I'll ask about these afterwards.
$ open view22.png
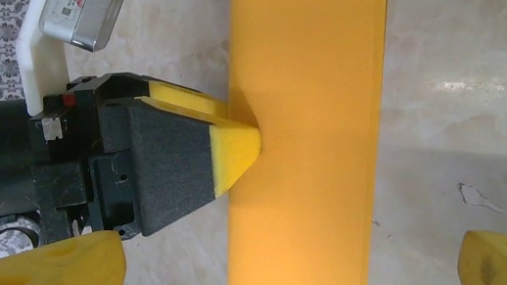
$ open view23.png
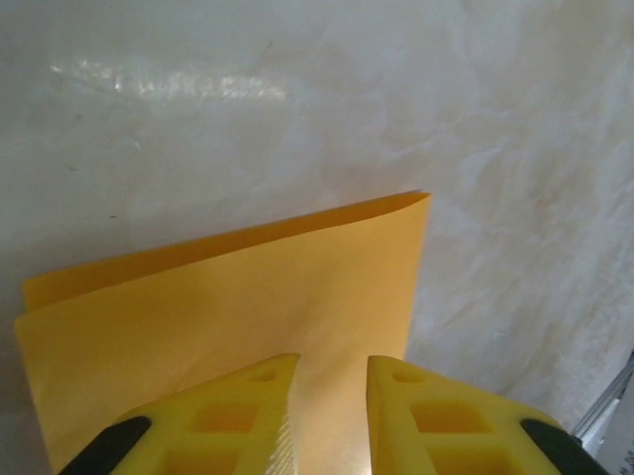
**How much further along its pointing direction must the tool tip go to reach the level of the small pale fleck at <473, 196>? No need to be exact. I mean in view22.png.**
4 cm from the fingertips.

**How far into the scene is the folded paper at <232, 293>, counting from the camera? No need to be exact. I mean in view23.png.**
The folded paper at <232, 293> sits about 9 cm away.

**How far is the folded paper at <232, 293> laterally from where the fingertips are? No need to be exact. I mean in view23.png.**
Around 2 cm left.

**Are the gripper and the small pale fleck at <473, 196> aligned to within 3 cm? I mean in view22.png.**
no

